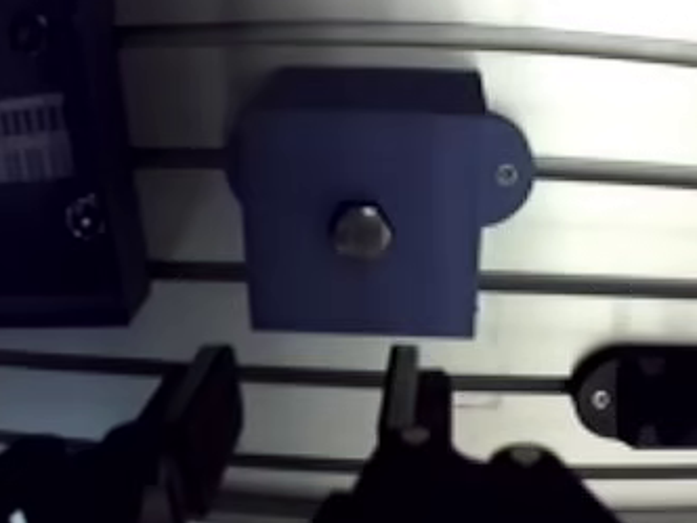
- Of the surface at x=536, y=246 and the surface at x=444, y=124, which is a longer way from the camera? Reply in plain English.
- The surface at x=536, y=246.
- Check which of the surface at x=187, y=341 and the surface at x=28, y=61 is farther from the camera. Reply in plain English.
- The surface at x=187, y=341.
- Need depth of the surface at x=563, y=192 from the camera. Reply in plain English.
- Maybe 307 mm.
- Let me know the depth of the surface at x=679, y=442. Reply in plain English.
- The surface at x=679, y=442 sits about 308 mm away.
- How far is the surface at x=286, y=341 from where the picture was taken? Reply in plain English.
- I'd estimate 351 mm.
